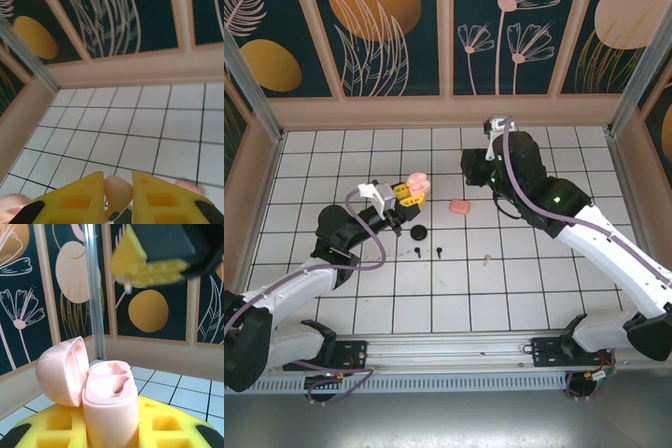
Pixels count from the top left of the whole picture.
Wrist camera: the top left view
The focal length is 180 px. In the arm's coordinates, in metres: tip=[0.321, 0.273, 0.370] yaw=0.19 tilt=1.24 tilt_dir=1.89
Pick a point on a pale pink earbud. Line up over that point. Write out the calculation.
Pale pink earbud: pixel (117, 192)
Where the gripper would land: (119, 183)
Error right in the image: about -0.002 m
Error up in the image: about -0.004 m
Image right, in the arm's axes = (cos(yaw), sin(yaw)) = (cos(0.19), sin(0.19)) = (0.982, 0.189)
Image up, in the arm's axes = (-sin(yaw), cos(yaw)) = (-0.189, 0.982)
Move = error right * image right + error up * image up = -0.002 * (0.982, 0.189) + (-0.004) * (-0.189, 0.982) = (-0.001, -0.004) m
Target = tip + move = (0.321, 0.273) + (-0.001, -0.004) = (0.320, 0.269) m
Length of the move = sqrt((-0.001)^2 + (-0.004)^2) = 0.004 m
Already lined up (within 0.02 m)? 0.004 < 0.02, so yes
